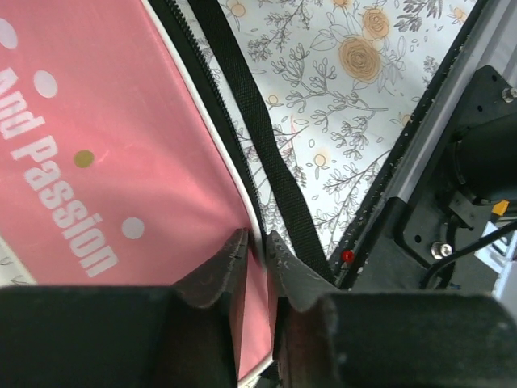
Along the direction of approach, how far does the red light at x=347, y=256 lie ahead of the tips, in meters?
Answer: 0.038m
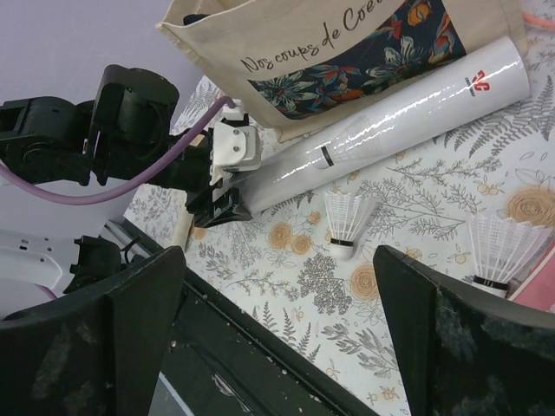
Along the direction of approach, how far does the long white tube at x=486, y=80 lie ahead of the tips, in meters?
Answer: 0.230m
